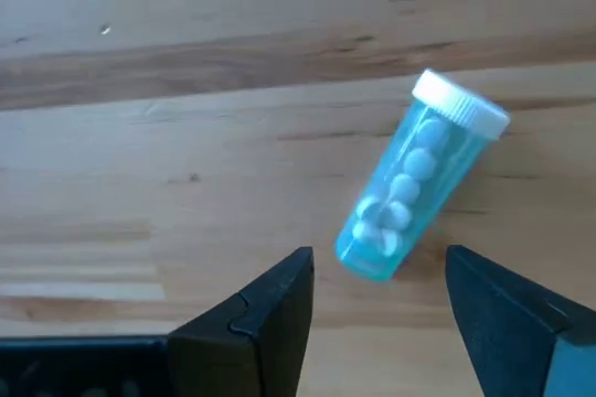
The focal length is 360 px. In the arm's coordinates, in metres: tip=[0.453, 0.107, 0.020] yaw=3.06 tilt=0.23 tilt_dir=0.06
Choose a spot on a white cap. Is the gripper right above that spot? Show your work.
White cap: at (456, 103)
Spot straight below the gripper: (389, 245)
Gap right in the image ≈ 0.015 m
Gap up in the image ≈ 0.047 m
Image right, in the arm's axes = (cos(yaw), sin(yaw)) = (cos(3.06), sin(3.06)) = (-0.997, 0.082)
Image up, in the arm's axes = (-sin(yaw), cos(yaw)) = (-0.082, -0.997)
Move = gap right × image right + gap up × image up = 0.015 × (-0.997, 0.082) + 0.047 × (-0.082, -0.997) = (-0.019, -0.046) m
Goal = tip + move = (0.453, 0.107) + (-0.019, -0.046) = (0.434, 0.061) m
Length of the move = √((-0.019)² + (-0.046)²) = 0.050 m
Lined up (within 0.02 m)? 0.050 ≥ 0.02, so no
